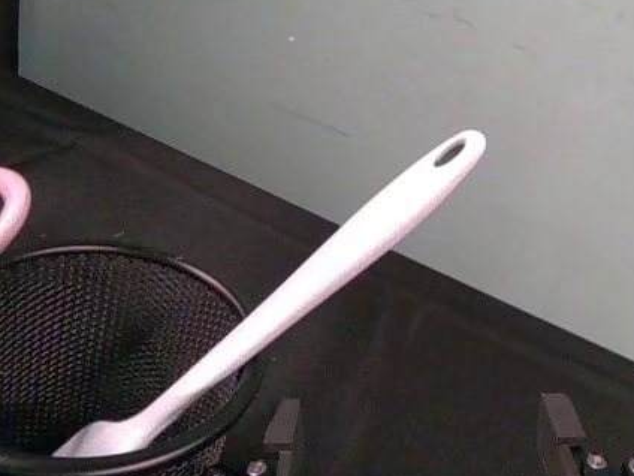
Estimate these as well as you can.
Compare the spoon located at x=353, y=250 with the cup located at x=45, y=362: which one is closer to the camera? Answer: The spoon is the nearer one.
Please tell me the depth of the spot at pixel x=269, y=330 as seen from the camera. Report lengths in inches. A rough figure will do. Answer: Roughly 7 in.
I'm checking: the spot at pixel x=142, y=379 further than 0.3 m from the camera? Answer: No
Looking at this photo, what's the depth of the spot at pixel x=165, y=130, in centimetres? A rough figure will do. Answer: 88 cm, roughly.
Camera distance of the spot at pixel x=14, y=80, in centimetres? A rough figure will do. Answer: It's about 50 cm away.
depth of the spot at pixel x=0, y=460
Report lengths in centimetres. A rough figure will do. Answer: Depth: 14 cm.
